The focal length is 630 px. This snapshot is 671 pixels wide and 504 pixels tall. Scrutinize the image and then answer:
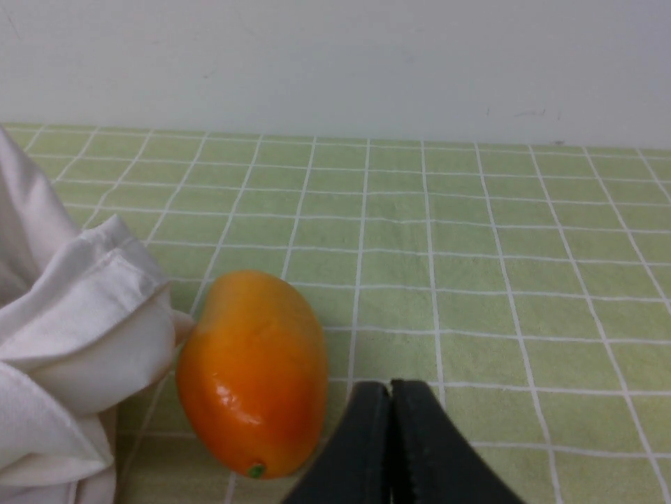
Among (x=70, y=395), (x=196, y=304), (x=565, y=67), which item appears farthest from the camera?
(x=565, y=67)

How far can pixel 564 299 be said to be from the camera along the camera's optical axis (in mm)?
414

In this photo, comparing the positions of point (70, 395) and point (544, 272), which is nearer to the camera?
point (70, 395)

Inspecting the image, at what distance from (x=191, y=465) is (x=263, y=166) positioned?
0.312 meters

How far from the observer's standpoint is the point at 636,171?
0.563 meters

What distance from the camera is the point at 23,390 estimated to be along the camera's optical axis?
20.9cm

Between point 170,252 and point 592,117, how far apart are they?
394 millimetres

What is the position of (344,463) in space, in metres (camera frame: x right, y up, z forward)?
(0.001, -0.027, 0.079)

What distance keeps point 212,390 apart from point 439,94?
0.390 meters

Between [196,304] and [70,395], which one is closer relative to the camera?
[70,395]

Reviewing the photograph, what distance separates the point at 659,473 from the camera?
86 mm

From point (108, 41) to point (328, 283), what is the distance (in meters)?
0.311

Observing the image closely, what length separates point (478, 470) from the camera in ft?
0.246

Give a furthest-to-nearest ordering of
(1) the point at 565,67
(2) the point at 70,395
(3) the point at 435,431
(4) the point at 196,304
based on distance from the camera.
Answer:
1. (1) the point at 565,67
2. (4) the point at 196,304
3. (2) the point at 70,395
4. (3) the point at 435,431

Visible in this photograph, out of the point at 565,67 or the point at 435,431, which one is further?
the point at 565,67

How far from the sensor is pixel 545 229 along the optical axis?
0.484 m

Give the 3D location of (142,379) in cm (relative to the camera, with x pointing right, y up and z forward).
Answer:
(-7.4, -4.9, 24.6)

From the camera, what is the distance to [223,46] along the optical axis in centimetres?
55.6

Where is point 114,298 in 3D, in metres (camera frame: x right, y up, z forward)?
(-0.084, -0.018, 0.244)

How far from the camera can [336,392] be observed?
345mm

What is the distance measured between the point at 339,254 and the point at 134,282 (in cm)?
21.4

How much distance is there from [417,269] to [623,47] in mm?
277

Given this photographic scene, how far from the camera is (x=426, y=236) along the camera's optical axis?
0.474 metres
